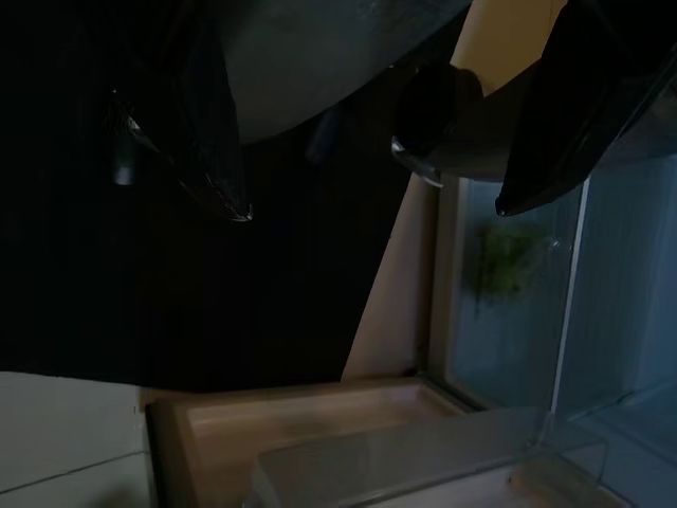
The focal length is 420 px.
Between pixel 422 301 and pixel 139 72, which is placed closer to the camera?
pixel 139 72

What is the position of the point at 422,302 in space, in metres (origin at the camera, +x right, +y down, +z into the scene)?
(0.162, 0.074, 0.849)

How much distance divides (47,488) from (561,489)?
26.96 inches

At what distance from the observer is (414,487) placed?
1.349ft

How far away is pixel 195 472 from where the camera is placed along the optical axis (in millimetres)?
431

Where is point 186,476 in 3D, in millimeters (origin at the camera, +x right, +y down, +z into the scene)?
(-158, 214, 425)

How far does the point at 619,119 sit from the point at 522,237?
0.78 metres

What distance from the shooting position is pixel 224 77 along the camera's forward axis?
0.288 ft

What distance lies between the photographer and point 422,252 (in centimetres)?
82.0

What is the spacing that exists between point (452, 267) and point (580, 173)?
0.73 m

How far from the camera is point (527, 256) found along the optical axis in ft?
2.62

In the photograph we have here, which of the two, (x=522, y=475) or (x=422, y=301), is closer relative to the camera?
(x=522, y=475)

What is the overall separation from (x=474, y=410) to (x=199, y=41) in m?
0.79

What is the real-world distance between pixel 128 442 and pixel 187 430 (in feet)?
0.58

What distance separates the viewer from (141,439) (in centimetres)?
63.2

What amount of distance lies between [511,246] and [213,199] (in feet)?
2.59

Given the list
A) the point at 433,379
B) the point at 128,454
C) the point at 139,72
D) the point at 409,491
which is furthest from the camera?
the point at 433,379

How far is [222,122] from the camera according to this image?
88mm

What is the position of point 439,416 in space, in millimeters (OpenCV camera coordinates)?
(178, 277, 773)

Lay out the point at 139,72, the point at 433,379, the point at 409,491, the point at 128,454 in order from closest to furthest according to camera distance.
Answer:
the point at 139,72, the point at 409,491, the point at 128,454, the point at 433,379

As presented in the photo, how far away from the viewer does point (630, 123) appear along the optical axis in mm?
75

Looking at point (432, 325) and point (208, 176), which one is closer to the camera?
point (208, 176)

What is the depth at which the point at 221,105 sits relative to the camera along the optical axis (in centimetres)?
8.6
